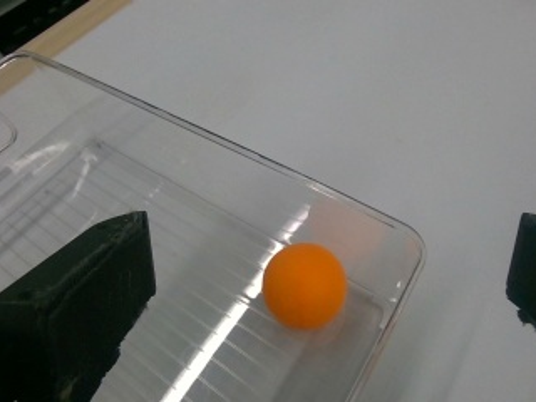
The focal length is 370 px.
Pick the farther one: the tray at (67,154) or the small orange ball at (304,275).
The tray

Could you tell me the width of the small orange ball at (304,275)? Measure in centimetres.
3.7 cm

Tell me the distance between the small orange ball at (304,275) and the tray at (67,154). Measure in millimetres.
225 mm

